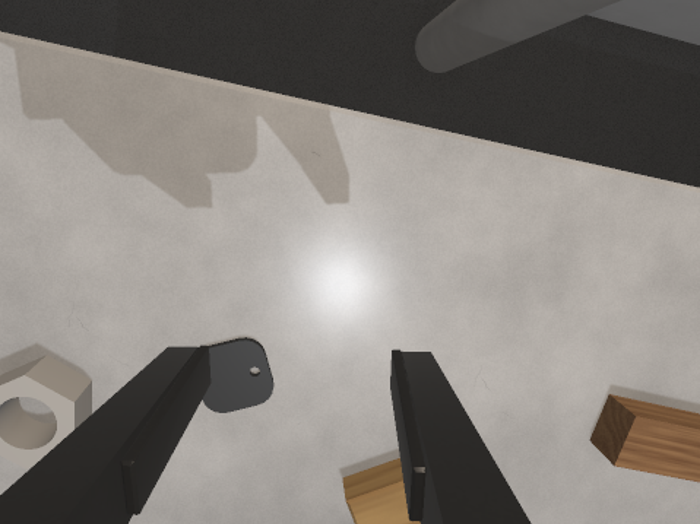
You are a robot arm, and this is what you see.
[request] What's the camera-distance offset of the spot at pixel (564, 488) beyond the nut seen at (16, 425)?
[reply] Roughly 4.2cm.
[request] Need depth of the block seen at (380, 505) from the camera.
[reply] Looks like 20.3cm.
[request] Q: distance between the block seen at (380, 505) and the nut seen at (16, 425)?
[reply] They're about 14.0cm apart.
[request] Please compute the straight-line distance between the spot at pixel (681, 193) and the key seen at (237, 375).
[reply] 18.7cm or so.
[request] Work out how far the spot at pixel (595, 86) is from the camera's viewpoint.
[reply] Its depth is about 99.7cm.
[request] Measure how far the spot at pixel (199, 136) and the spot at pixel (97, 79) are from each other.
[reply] roughly 3.7cm
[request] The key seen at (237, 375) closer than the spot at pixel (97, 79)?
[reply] no
